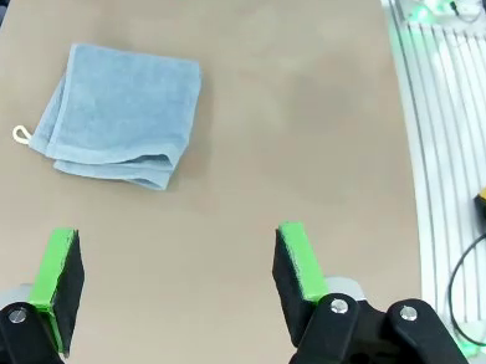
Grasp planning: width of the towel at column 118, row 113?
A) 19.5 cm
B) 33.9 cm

A) 19.5 cm

